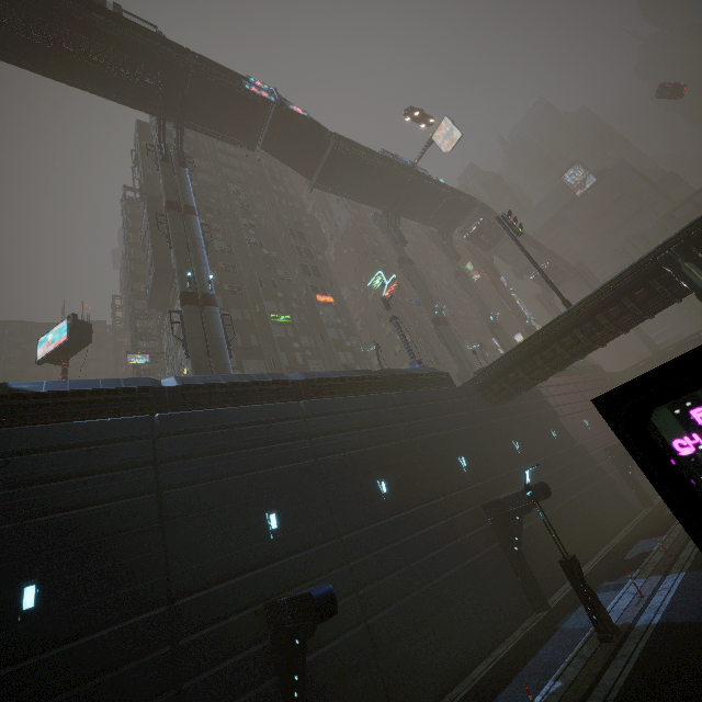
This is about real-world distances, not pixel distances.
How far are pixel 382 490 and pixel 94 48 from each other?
3504cm

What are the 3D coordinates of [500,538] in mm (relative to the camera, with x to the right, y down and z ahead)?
(7485, 9349, 17547)

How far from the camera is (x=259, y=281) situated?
34531 millimetres

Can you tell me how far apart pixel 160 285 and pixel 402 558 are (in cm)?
3432

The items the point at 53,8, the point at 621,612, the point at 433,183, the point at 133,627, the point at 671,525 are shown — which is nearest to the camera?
the point at 133,627

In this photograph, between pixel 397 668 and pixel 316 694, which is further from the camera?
pixel 397 668

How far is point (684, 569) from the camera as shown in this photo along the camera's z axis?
47.5ft

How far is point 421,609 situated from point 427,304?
29.0 metres

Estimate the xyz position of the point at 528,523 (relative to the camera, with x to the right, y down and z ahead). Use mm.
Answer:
(9928, 9682, 19672)

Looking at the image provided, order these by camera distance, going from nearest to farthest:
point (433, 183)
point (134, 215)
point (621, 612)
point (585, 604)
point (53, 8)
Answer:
point (585, 604)
point (621, 612)
point (53, 8)
point (433, 183)
point (134, 215)

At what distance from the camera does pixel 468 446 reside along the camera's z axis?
69.1 ft

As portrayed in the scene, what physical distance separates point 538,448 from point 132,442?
2467cm

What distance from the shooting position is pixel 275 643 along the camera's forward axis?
10391 millimetres

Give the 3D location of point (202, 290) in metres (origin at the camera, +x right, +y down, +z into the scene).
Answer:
(-9.68, -3.96, 22.86)

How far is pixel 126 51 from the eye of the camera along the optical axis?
25.9m

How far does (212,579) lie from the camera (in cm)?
1101

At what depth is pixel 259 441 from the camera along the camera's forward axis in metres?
14.2

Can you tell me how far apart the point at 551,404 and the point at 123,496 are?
3006 centimetres

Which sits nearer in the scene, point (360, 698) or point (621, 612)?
point (360, 698)

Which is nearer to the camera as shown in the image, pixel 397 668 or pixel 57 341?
pixel 397 668

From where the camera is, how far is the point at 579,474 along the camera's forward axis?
2567 centimetres

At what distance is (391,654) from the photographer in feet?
40.7

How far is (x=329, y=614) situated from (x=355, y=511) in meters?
6.17
